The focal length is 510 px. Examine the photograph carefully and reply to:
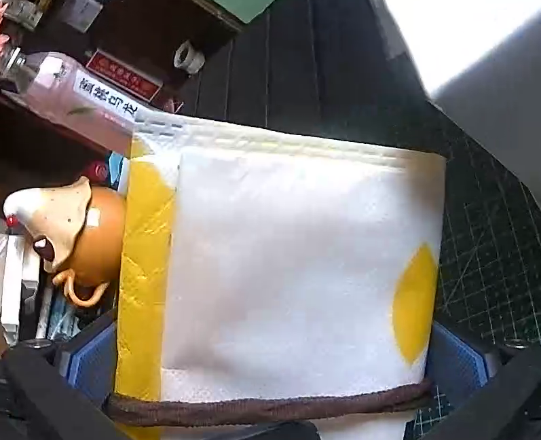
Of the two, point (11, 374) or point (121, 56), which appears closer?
point (11, 374)

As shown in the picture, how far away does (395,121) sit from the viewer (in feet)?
0.926

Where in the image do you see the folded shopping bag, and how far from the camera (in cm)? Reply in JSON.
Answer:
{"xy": [292, 261], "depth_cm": 11.1}

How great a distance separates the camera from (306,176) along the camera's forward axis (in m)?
0.109

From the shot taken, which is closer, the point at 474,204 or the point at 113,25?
the point at 474,204

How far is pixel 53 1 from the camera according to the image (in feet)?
6.141

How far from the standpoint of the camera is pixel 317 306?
11.3 centimetres

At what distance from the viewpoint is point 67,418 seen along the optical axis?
6.9 cm

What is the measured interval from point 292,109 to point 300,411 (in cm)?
30.3

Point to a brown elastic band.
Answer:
[271,407]

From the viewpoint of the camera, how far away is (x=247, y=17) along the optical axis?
5.180 ft

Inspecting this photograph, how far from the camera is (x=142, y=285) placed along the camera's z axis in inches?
4.32

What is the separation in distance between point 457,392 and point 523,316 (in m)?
0.098

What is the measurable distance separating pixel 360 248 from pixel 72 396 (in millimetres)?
69

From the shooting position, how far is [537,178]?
131 mm

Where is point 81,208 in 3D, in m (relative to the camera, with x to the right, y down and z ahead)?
(-0.187, -0.010, 0.475)

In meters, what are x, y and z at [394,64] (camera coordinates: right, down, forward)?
(0.078, -0.098, 0.302)

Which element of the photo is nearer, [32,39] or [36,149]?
[32,39]
